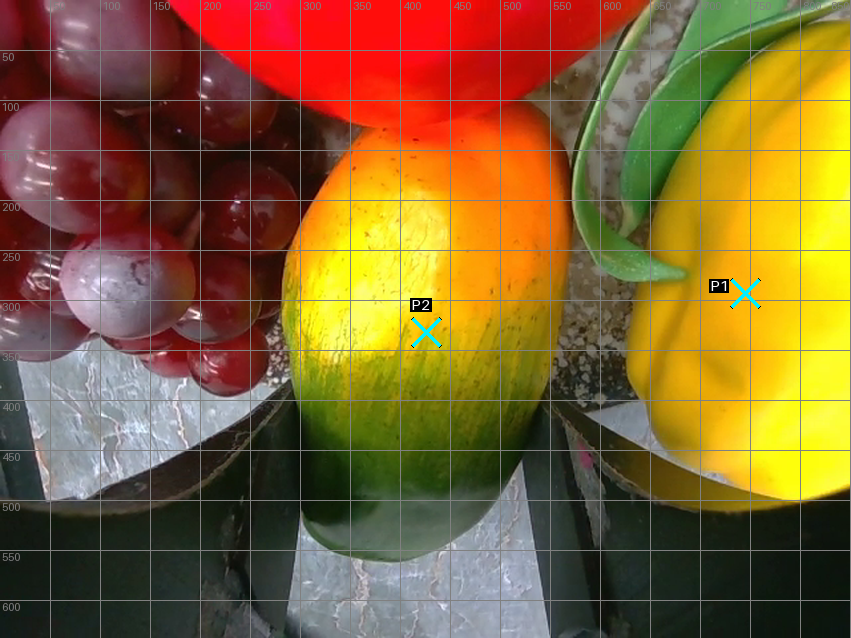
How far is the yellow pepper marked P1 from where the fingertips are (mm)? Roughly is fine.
87
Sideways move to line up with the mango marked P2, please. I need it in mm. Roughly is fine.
right by 2
